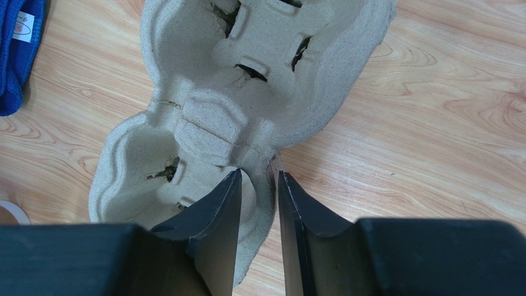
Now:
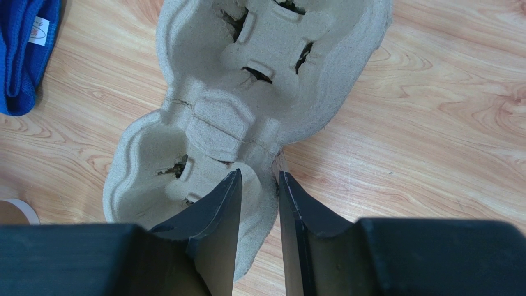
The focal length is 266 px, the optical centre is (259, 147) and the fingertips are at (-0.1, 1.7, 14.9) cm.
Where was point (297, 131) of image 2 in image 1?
[293, 134]
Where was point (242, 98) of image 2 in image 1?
[234, 98]
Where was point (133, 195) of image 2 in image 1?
[121, 200]
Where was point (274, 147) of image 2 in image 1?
[269, 151]
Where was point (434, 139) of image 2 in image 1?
[438, 139]
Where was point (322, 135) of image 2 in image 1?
[321, 135]
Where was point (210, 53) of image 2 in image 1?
[200, 49]
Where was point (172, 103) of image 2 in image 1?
[159, 104]
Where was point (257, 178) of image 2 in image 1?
[251, 184]
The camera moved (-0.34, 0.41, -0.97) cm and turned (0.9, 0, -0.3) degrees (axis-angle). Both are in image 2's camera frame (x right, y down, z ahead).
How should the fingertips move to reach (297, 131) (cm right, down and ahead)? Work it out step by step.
Match in image 1: (293, 134)
Lens distortion: small
With the camera's turn undone = (293, 134) rotated by (-0.9, 0, 0.3) degrees = (293, 138)
Parallax in y = 138 - 131 = 7 px, too small to triangulate
Depth by eye: about 14.0 cm
Right of the camera = (x - centre x) * depth / focal length = (297 - 259) * 14.0 / 266 = 2.0 cm
Down from the camera = (y - centre y) * depth / focal length = (131 - 147) * 14.0 / 266 = -0.8 cm
From the fingertips = (right, down, depth) - fingertips = (2.0, -0.8, 14.0) - (-0.1, 1.7, 14.9) = (2.1, -2.5, -0.9) cm
Between the fingers? no
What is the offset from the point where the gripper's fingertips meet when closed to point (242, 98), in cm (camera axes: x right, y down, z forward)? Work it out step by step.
Match in image 1: (234, 98)
Lens distortion: small
With the camera's turn undone = (234, 98) rotated by (-0.9, 0, 0.3) degrees = (234, 102)
Parallax in x = 234 - 242 = -8 px, too small to triangulate
Depth by eye: about 14.5 cm
Right of the camera = (x - centre x) * depth / focal length = (242 - 259) * 14.5 / 266 = -0.9 cm
Down from the camera = (y - centre y) * depth / focal length = (98 - 147) * 14.5 / 266 = -2.7 cm
From the fingertips = (right, down, depth) - fingertips = (-0.9, -2.7, 14.5) - (-0.1, 1.7, 14.9) = (-0.8, -4.4, -0.4) cm
Between the fingers? no
